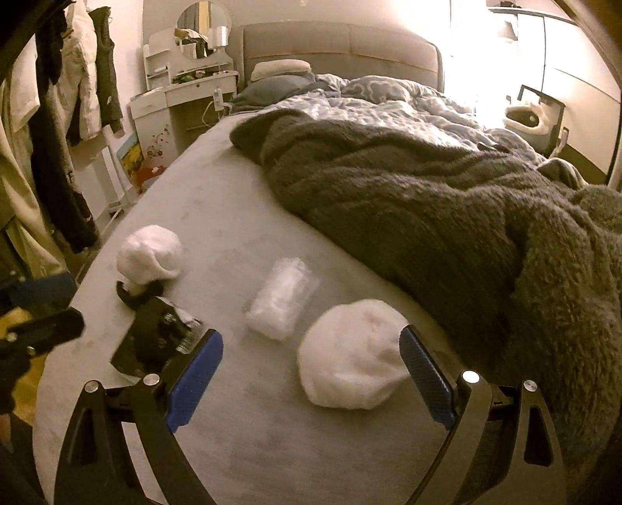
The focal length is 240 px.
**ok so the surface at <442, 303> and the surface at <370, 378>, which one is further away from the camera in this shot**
the surface at <442, 303>

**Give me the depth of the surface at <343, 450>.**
11.1 cm

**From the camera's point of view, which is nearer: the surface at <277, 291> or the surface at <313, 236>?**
the surface at <277, 291>

